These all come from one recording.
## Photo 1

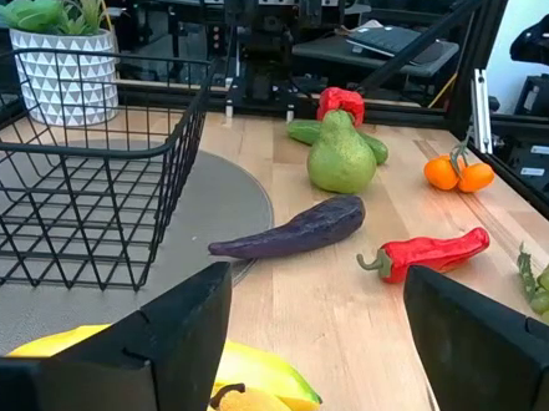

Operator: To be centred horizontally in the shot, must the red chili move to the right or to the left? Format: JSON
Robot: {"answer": "left"}
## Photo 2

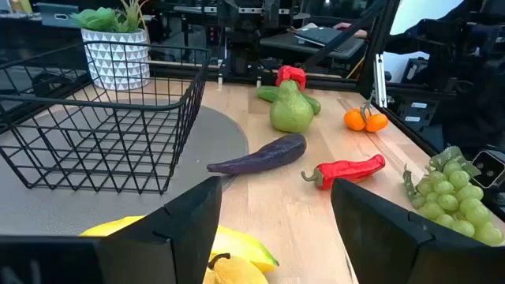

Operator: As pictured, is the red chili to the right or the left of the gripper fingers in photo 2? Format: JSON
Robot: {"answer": "right"}
